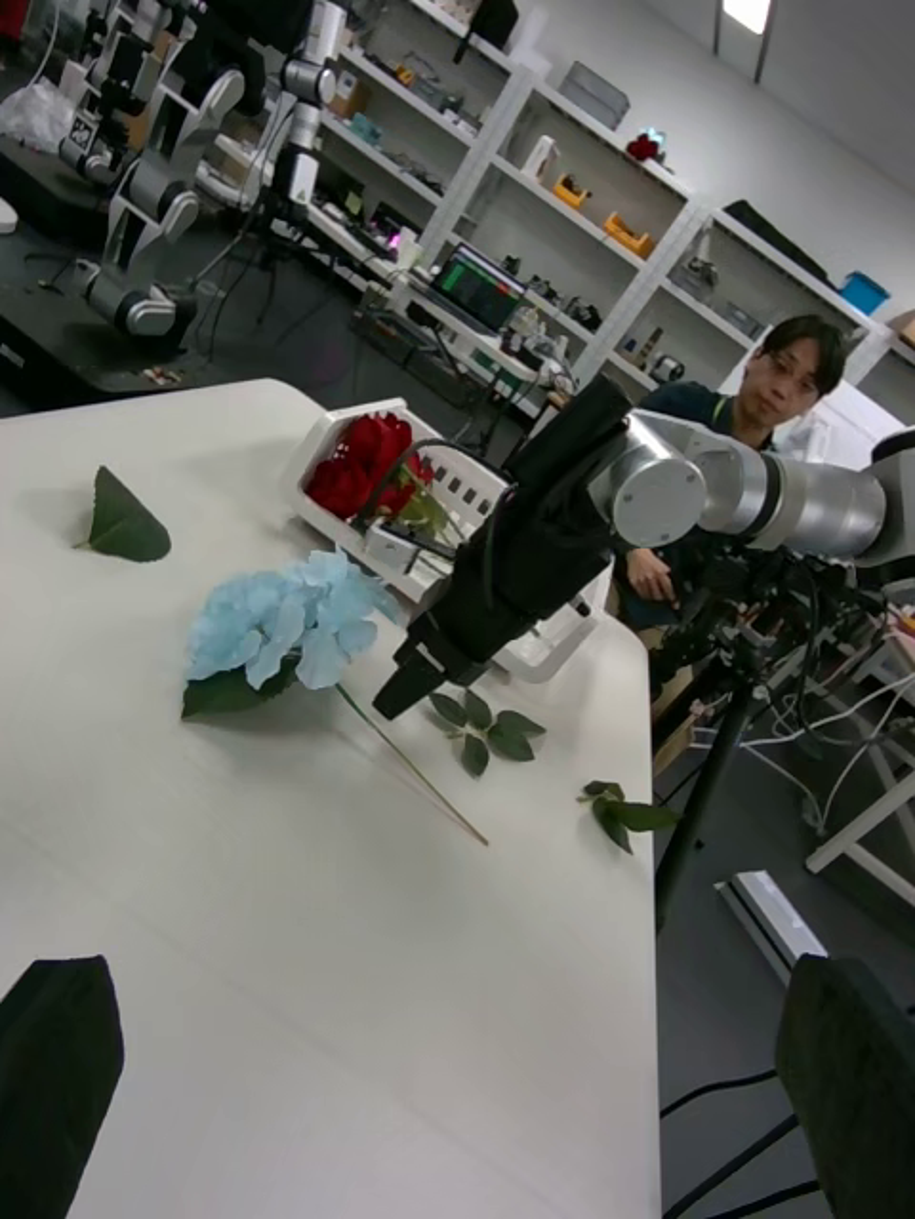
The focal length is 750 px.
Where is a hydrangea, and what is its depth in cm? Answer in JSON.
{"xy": [323, 612], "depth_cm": 53.7}
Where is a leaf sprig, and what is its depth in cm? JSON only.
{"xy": [481, 734], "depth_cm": 70.7}
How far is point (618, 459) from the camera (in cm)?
49.8
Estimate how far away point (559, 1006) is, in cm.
50.2
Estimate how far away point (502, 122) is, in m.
5.346
